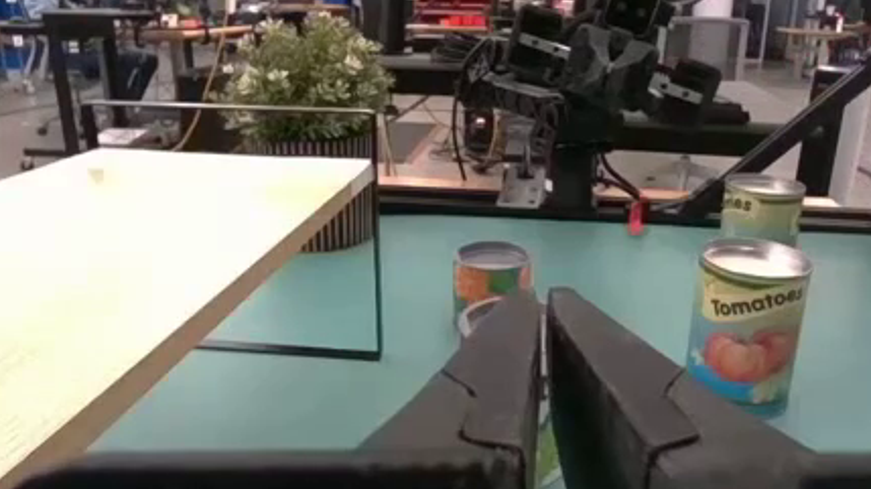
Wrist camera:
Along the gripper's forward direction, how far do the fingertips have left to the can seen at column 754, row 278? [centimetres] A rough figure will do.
26 centimetres

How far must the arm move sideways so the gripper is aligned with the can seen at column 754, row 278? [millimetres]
Right by 151 millimetres

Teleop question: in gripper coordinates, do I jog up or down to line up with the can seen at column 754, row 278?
Down

